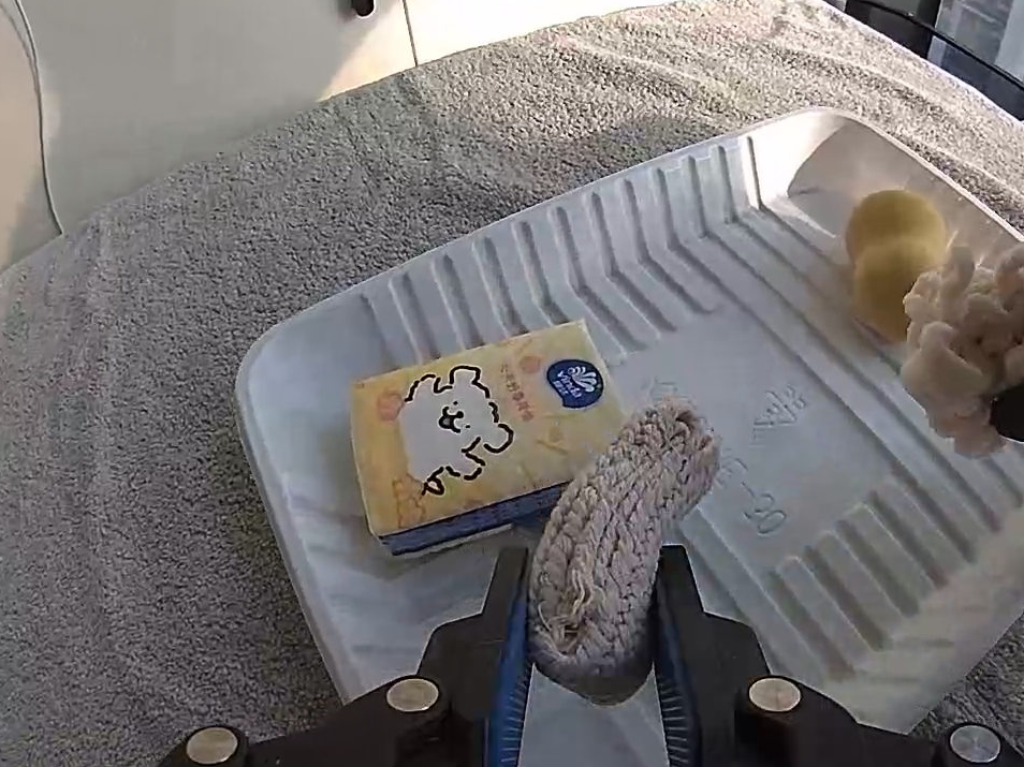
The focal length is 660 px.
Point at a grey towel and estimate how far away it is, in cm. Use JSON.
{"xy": [89, 593], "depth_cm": 17.4}
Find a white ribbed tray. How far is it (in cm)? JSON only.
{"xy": [876, 559], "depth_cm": 17.9}
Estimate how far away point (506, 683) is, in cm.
8.2
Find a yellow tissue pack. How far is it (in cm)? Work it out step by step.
Pixel: (471, 443)
Endpoints: (357, 474), (619, 401)
Size in the image = √((619 - 357)² + (474 - 401)²) = 272 px
Actual size ≈ 7.4 cm
Distance from the camera = focal length × actual size / size in the image = 660 × 7.4 / 272 = 18.0 cm
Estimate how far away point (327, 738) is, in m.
0.07
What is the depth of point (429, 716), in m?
0.07
